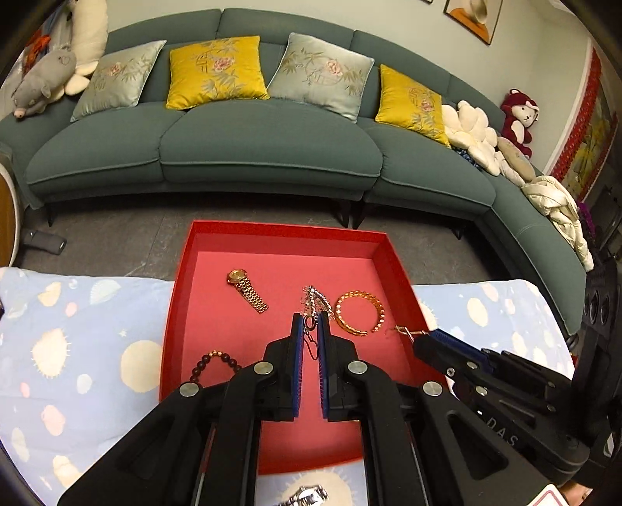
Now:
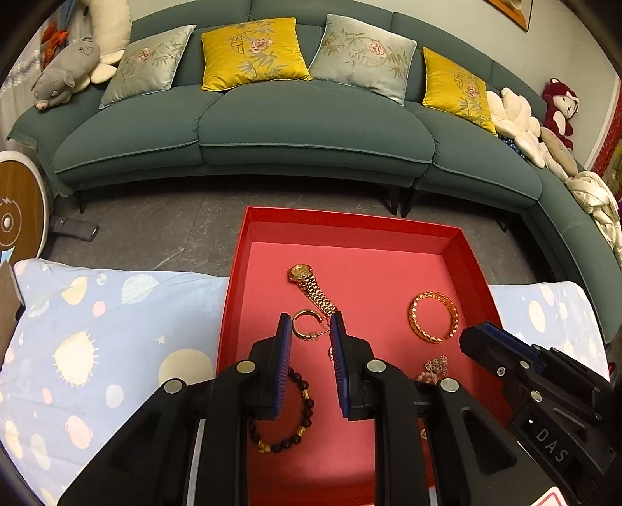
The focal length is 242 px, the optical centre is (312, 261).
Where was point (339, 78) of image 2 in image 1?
[296, 97]
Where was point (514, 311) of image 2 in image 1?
[450, 307]
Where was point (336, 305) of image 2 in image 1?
[267, 303]
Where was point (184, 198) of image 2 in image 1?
[146, 214]
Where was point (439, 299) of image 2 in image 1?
[366, 297]
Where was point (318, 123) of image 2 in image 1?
[270, 142]
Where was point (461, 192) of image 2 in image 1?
[411, 203]
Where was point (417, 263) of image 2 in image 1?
[346, 267]
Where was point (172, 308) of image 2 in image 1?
[132, 307]
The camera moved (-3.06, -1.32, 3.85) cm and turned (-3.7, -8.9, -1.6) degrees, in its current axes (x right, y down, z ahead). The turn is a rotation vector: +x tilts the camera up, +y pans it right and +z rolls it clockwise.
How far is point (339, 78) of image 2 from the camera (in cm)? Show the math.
In image 1: (296, 97)
Lens distortion: too large to triangulate
Depth by eye ≈ 75.9 cm
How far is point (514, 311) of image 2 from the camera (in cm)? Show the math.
In image 1: (450, 307)
Lens distortion: too large to triangulate
Depth by eye ≈ 23.7 cm
